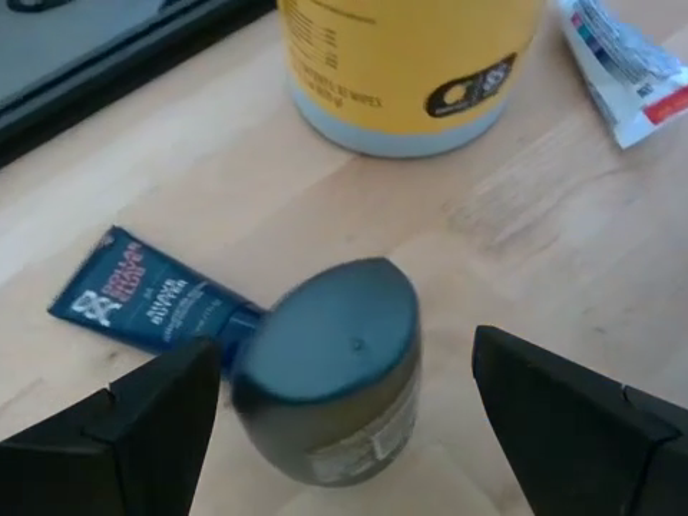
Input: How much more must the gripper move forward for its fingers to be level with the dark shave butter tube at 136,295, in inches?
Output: 2.4
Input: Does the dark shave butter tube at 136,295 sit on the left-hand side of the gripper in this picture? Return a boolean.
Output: true
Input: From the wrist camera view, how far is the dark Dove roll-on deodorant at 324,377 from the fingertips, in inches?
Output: 0.6
